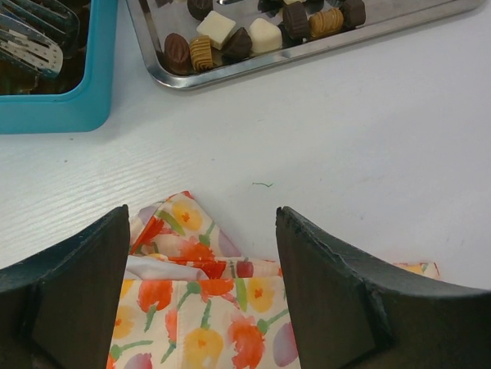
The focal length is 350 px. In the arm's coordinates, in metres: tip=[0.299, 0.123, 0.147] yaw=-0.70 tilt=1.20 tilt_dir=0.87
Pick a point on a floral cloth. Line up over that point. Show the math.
Floral cloth: pixel (208, 321)
Where the gripper would land: (202, 247)
Error right in the picture ≈ 0.004 m
Error up in the picture ≈ -0.051 m
Picture right, in the arm's axes = (cos(yaw), sin(yaw)) = (cos(-0.70), sin(-0.70)) = (0.765, -0.644)
Picture up, in the arm's axes = (-sin(yaw), cos(yaw)) = (0.644, 0.765)
Move = error right × picture right + error up × picture up = 0.004 × (0.765, -0.644) + (-0.051) × (0.644, 0.765) = (-0.030, -0.042) m
Goal = tip + move = (0.299, 0.123) + (-0.030, -0.042) = (0.269, 0.081) m
Length of the move = √((-0.030)² + (-0.042)²) = 0.052 m
Lined up before the move (within 0.02 m)? 0.052 ≥ 0.02, so no
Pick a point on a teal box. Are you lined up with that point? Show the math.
Teal box: pixel (70, 112)
Where the gripper would land: (202, 247)
Error right in the picture ≈ -0.105 m
Error up in the picture ≈ 0.103 m
Picture right, in the arm's axes = (cos(yaw), sin(yaw)) = (cos(-0.70), sin(-0.70)) = (0.765, -0.644)
Picture up, in the arm's axes = (-sin(yaw), cos(yaw)) = (0.644, 0.765)
Move = error right × picture right + error up × picture up = -0.105 × (0.765, -0.644) + 0.103 × (0.644, 0.765) = (-0.014, 0.146) m
Goal = tip + move = (0.299, 0.123) + (-0.014, 0.146) = (0.285, 0.269) m
Length of the move = √((-0.014)² + 0.146²) = 0.147 m
Lined up (within 0.02 m)? 0.147 ≥ 0.02, so no
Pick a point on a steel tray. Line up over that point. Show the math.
Steel tray: pixel (407, 0)
Where the gripper would land: (202, 247)
Error right in the picture ≈ 0.205 m
Error up in the picture ≈ 0.242 m
Picture right, in the arm's axes = (cos(yaw), sin(yaw)) = (cos(-0.70), sin(-0.70)) = (0.765, -0.644)
Picture up, in the arm's axes = (-sin(yaw), cos(yaw)) = (0.644, 0.765)
Move = error right × picture right + error up × picture up = 0.205 × (0.765, -0.644) + 0.242 × (0.644, 0.765) = (0.313, 0.053) m
Goal = tip + move = (0.299, 0.123) + (0.313, 0.053) = (0.612, 0.176) m
Length of the move = √(0.313² + 0.053²) = 0.317 m
Lined up before the move (within 0.02 m)? 0.317 ≥ 0.02, so no
